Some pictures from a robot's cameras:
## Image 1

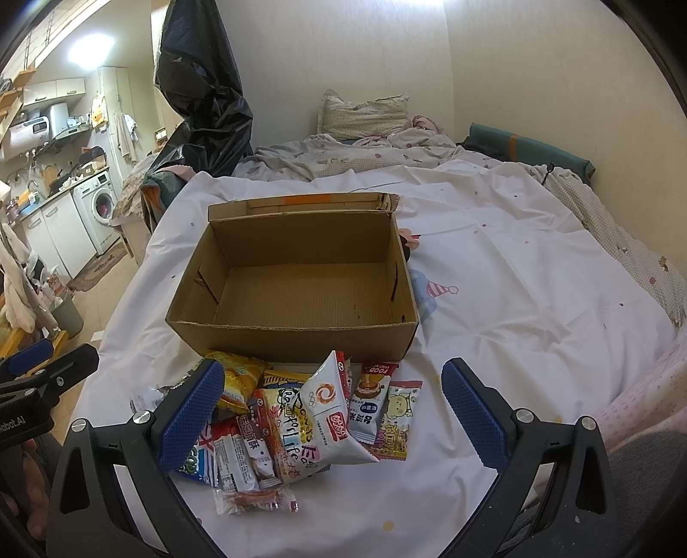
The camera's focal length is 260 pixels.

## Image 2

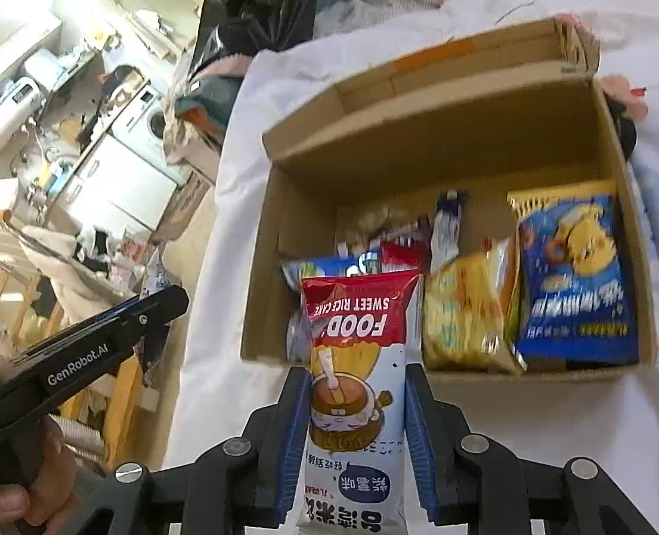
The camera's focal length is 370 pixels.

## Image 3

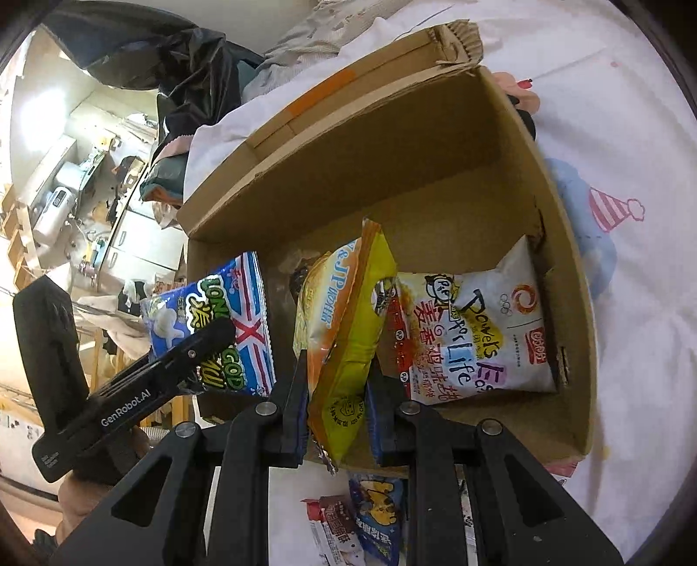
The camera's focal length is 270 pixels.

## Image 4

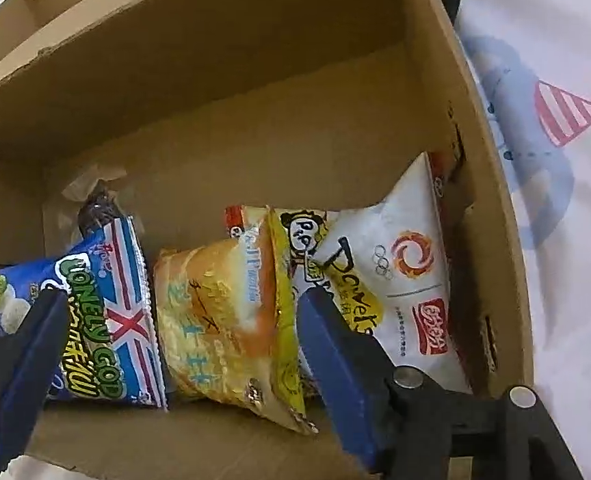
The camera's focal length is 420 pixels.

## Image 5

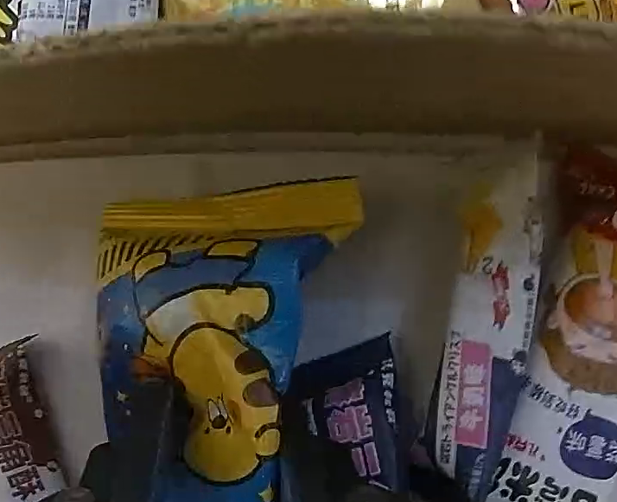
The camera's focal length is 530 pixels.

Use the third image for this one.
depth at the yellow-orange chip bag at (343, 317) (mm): 90
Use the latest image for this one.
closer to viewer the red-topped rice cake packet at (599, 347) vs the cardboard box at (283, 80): cardboard box
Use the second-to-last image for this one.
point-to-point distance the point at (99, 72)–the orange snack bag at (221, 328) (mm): 134
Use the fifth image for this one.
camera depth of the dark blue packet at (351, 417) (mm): 114
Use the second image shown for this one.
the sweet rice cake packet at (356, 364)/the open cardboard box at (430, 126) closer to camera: sweet rice cake packet
